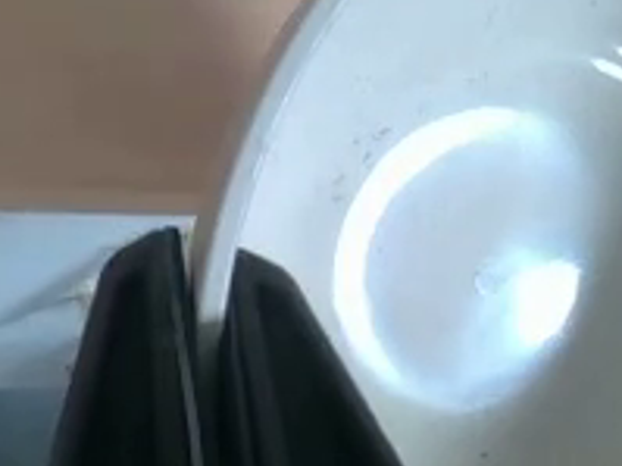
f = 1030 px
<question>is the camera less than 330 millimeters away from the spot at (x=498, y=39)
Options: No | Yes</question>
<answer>Yes</answer>
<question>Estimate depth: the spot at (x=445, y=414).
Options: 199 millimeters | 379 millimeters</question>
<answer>199 millimeters</answer>
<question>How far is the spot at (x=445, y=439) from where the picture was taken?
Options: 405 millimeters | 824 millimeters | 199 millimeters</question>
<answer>199 millimeters</answer>
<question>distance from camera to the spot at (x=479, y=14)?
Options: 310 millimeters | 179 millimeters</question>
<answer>179 millimeters</answer>
